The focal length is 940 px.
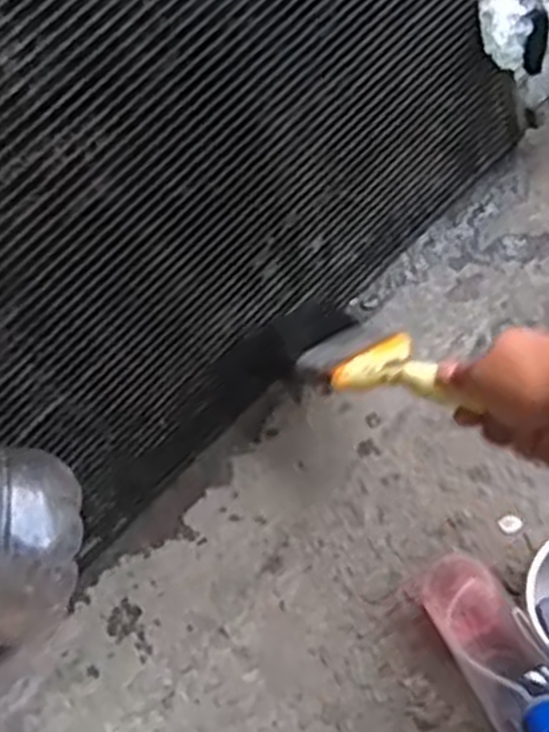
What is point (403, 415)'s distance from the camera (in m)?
0.655

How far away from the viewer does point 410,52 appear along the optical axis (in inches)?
23.56

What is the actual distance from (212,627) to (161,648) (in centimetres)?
3.6

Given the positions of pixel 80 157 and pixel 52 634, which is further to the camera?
pixel 52 634

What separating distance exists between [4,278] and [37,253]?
0.86 inches

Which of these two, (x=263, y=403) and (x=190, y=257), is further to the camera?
(x=263, y=403)

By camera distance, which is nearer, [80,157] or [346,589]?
[80,157]

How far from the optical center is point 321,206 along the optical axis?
2.020ft

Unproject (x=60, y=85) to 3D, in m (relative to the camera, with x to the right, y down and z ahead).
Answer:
(-0.102, -0.133, 0.455)

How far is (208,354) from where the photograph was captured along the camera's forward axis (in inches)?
24.20

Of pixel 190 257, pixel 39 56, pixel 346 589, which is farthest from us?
pixel 346 589

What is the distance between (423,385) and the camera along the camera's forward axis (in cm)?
53.9

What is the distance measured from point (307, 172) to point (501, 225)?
17.7cm

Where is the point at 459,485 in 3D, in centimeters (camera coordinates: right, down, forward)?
(12.7, 8.2, 63.9)

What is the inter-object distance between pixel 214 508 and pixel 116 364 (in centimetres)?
13.9

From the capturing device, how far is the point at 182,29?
19.04 inches

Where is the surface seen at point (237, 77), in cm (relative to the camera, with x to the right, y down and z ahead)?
(-2.0, -15.8, 52.4)

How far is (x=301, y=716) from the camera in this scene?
0.603 m

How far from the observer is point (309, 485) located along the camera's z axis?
0.648 m

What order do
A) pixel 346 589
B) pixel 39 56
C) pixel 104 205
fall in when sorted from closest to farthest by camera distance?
pixel 39 56, pixel 104 205, pixel 346 589

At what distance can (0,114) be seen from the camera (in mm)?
445

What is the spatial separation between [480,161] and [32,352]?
36.5 centimetres

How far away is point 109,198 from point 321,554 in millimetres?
279
